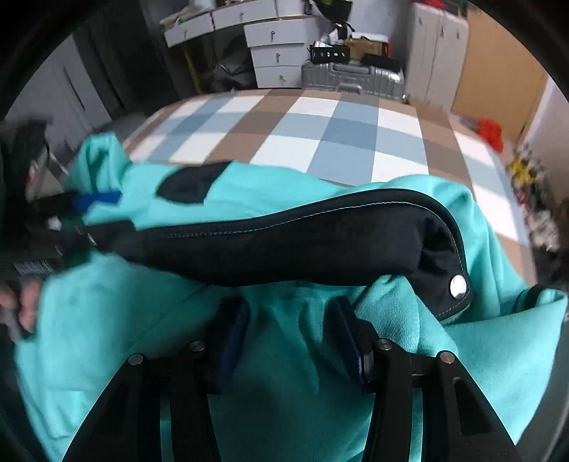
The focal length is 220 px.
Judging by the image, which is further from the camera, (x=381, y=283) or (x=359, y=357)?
(x=381, y=283)

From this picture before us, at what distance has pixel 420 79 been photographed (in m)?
0.70

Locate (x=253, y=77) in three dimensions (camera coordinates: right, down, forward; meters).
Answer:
(-0.237, -1.100, 1.114)

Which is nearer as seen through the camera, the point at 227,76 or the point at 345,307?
the point at 345,307

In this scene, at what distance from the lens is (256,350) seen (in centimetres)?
11.0

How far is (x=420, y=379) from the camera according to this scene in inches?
2.41

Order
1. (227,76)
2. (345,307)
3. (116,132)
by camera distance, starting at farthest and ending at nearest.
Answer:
(116,132), (227,76), (345,307)

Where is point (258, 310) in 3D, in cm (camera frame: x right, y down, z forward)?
(-1.8, 3.9, 12.6)

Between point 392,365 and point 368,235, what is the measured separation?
0.07 metres

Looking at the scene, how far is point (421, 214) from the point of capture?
0.395 ft

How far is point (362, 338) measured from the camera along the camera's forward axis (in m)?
0.08

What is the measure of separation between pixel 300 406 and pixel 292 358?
2.9cm

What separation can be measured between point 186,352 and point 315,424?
3.01 inches

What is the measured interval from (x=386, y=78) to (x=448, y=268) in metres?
0.95

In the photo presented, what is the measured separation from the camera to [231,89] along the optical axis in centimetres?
121.5

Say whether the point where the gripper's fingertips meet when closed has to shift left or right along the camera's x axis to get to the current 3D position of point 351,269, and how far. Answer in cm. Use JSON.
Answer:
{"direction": "right", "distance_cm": 3.1}

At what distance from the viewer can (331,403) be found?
0.298 ft

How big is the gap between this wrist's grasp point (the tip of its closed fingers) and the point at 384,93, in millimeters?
1004

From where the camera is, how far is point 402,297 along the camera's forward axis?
0.353 ft

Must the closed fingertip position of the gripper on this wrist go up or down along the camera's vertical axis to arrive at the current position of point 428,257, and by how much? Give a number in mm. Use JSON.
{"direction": "up", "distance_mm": 28}

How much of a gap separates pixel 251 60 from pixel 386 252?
4.993 ft

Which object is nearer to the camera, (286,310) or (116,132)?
(286,310)

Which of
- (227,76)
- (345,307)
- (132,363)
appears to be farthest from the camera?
(227,76)

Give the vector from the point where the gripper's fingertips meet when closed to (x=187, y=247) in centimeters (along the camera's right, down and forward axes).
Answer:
(-6.6, -3.5, 0.0)

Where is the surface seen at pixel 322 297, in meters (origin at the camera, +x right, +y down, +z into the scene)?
(0.020, 0.031, 0.127)

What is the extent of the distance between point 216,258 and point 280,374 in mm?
77

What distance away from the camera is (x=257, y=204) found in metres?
0.18
